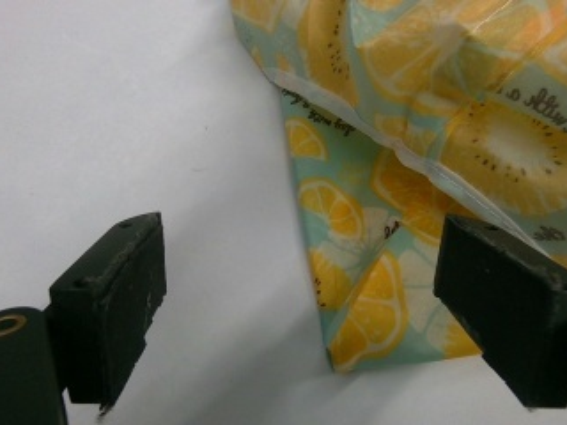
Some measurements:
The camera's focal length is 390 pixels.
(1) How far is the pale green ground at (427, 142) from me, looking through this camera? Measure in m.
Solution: 0.122 m
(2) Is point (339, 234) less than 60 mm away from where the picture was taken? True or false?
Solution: false
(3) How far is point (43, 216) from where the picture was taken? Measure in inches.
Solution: 6.1 in
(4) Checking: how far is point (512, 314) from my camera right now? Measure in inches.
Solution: 3.0 in
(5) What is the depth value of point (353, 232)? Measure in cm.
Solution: 15.4 cm
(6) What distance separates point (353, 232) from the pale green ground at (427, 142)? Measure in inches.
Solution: 1.8 in
